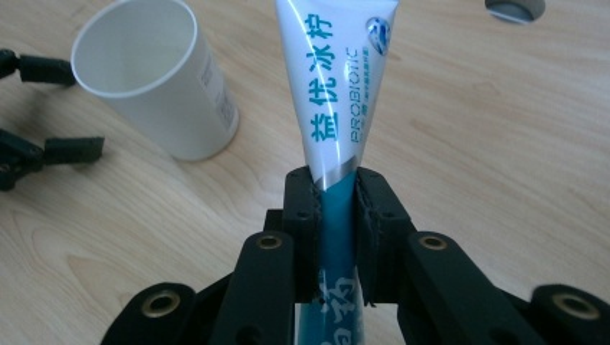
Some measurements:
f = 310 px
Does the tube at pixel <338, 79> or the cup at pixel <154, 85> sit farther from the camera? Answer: the cup
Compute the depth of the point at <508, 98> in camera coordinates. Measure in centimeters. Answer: approximately 24.8 cm
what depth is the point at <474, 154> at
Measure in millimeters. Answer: approximately 234 mm
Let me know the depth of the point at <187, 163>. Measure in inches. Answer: approximately 10.2 in
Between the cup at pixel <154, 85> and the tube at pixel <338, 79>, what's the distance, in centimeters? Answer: approximately 11.8 cm
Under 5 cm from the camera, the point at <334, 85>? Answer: no
